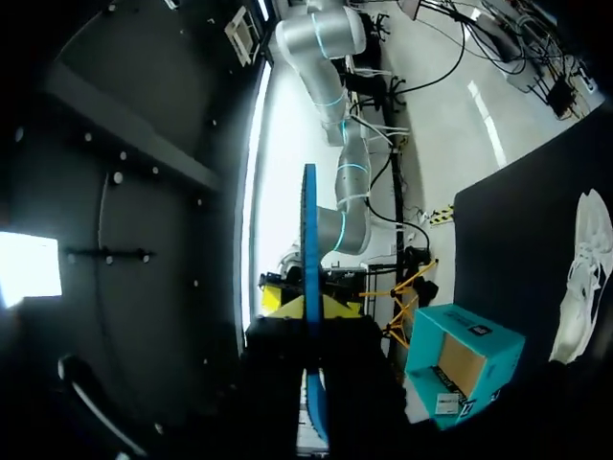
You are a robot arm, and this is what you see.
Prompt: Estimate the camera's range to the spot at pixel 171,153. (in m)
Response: It's about 2.059 meters away.

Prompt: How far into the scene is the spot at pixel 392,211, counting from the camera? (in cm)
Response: The depth is 313.5 centimeters.

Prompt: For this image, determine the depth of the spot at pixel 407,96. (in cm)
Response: Its depth is about 228.4 centimeters.

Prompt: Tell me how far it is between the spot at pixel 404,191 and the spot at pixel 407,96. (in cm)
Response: Approximately 151.3 centimeters.

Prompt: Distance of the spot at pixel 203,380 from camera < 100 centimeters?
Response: no

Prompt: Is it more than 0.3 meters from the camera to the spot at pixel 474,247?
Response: yes

